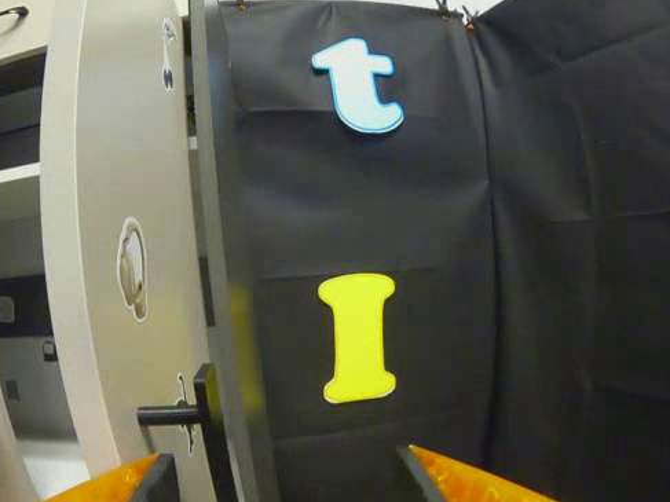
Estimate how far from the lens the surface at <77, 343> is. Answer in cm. around 12.6 cm
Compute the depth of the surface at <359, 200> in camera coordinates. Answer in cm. around 86.3 cm
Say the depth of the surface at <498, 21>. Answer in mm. around 979 mm
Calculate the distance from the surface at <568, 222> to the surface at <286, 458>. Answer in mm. around 769 mm
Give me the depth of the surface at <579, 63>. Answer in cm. around 76.4 cm
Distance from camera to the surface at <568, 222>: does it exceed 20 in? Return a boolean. true
